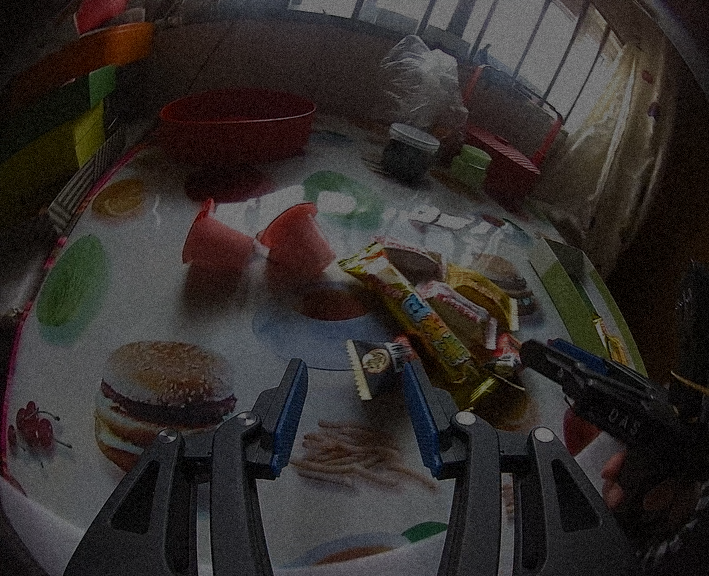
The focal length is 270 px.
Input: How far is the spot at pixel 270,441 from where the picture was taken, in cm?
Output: 7.1 centimeters.
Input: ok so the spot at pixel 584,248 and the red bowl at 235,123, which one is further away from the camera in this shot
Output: The spot at pixel 584,248.
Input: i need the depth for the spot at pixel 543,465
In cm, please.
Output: 5.0 centimeters.
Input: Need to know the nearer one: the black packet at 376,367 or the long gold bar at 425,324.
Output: The black packet.
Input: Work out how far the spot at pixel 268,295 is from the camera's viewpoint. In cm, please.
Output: 17.5 centimeters.
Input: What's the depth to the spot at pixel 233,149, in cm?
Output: 23.9 centimeters.
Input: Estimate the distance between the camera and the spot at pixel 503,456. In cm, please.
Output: 6.3 centimeters.
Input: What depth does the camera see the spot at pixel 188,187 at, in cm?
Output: 22.0 centimeters.
